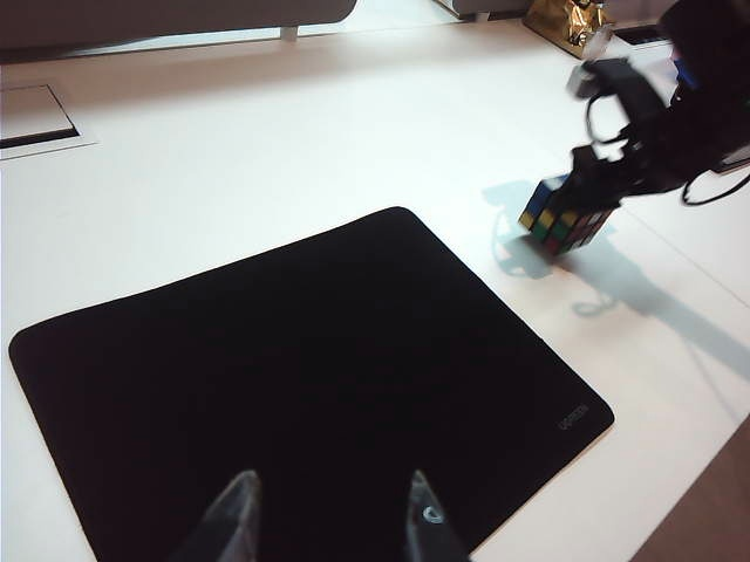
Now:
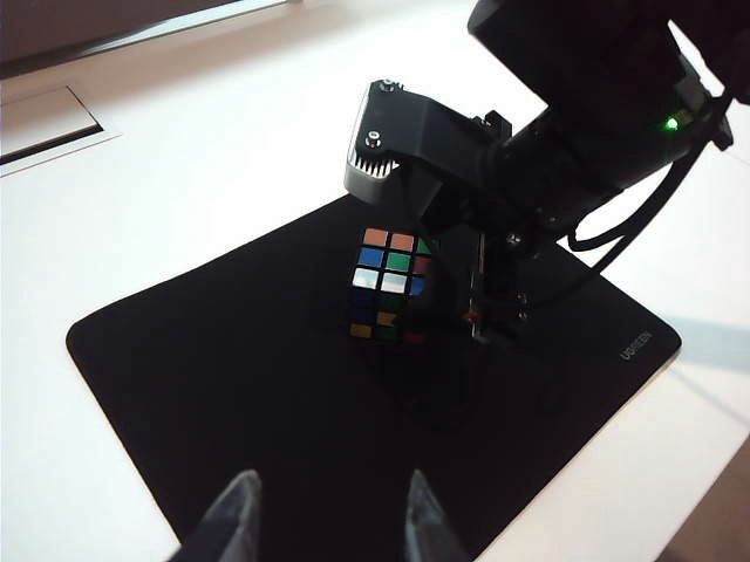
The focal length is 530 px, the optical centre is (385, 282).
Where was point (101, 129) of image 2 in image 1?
[77, 134]
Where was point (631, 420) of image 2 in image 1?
[562, 489]
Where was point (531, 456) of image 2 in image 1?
[467, 515]
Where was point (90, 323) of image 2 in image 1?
[38, 332]
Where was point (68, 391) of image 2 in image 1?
[6, 401]
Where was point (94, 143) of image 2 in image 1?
[68, 147]
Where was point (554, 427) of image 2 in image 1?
[492, 489]
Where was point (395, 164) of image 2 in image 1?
moved
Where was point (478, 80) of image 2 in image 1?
[453, 143]
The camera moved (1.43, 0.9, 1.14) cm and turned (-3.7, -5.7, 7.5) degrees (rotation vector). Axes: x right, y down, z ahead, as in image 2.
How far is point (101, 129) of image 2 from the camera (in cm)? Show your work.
Match in image 1: (77, 134)
Lens distortion: small
With the camera's turn undone = (77, 134) rotated by (3.7, 5.7, -7.5) degrees = (121, 142)
Parallax in x = 121 - 101 = 20 px
Pixels from centre = 121 - 385 = -264 px
Depth = (focal length × move right - pixels from centre × move ahead) / parallax = (530 × 1.43 - (-264) × 1.14) / 20 = (757.9 - (-300.96)) / 20 = 1058.86 / 20 = 52.9 cm
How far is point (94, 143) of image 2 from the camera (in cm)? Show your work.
Match in image 1: (68, 147)
Lens distortion: small
With the camera's turn undone = (68, 147) rotated by (3.7, 5.7, -7.5) degrees = (115, 156)
Parallax in x = 115 - 94 = 21 px
Pixels from centre = 115 - 385 = -270 px
Depth = (focal length × move right - pixels from centre × move ahead) / parallax = (530 × 1.43 - (-270) × 1.14) / 21 = (757.9 - (-307.8)) / 21 = 1065.7 / 21 = 50.7 cm
